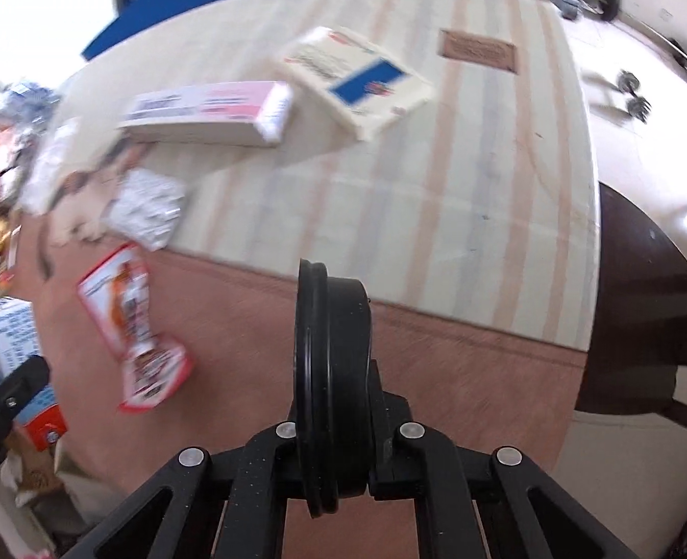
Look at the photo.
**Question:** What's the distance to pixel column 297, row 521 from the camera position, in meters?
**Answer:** About 0.175 m from the camera.

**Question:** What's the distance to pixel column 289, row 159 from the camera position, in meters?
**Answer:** About 0.226 m from the camera.

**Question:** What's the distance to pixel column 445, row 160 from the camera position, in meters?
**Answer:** About 0.201 m from the camera.

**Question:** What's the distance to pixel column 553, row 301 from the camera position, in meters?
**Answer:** About 0.171 m from the camera.

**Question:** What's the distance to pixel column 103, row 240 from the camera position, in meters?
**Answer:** About 0.265 m from the camera.

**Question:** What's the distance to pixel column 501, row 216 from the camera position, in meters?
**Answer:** About 0.187 m from the camera.

